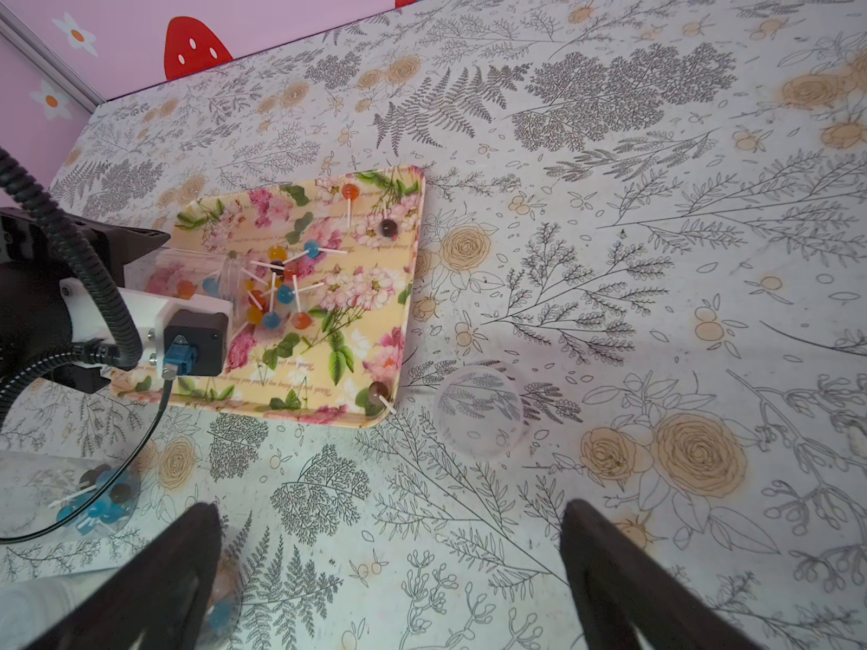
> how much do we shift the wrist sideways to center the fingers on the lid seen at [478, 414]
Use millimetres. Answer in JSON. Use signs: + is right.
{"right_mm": 57}
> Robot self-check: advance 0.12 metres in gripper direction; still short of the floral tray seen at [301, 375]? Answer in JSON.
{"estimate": true}
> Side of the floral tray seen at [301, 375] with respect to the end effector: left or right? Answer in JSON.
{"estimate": "left"}
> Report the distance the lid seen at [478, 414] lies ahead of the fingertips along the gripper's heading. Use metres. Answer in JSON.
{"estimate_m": 0.124}
